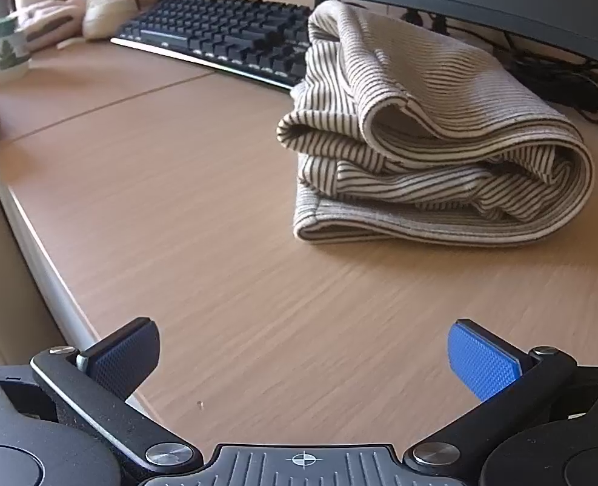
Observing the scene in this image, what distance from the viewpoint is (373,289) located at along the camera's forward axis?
0.210 meters

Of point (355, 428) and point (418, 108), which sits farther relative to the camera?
point (418, 108)

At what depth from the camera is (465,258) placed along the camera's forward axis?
227 millimetres

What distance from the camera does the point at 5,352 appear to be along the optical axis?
0.415 m

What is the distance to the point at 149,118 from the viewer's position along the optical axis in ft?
1.170

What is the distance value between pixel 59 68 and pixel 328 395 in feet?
1.708

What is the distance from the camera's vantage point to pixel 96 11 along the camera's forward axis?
0.582 metres

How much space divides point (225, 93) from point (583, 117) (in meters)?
0.366

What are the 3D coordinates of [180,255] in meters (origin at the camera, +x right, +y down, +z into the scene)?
(-0.060, 0.007, 0.226)

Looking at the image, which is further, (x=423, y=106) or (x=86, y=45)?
(x=86, y=45)

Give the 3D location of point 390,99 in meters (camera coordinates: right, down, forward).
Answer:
(0.039, -0.061, 0.186)

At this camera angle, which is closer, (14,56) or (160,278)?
(160,278)

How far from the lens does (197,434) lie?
15.0 centimetres

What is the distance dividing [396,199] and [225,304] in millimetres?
104

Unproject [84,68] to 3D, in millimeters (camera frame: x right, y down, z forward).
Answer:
(-257, -206, 476)

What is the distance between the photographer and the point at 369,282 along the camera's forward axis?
0.701 feet

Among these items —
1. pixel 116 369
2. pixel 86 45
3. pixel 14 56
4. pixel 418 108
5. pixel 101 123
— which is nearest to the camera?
pixel 116 369

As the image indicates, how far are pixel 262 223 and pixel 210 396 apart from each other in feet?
0.358

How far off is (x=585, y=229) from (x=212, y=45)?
0.390m

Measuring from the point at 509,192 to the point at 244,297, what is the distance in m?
0.148

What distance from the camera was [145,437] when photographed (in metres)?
0.071

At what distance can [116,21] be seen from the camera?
58.1 cm

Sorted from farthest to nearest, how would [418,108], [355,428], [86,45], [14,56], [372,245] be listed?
[86,45]
[14,56]
[372,245]
[418,108]
[355,428]
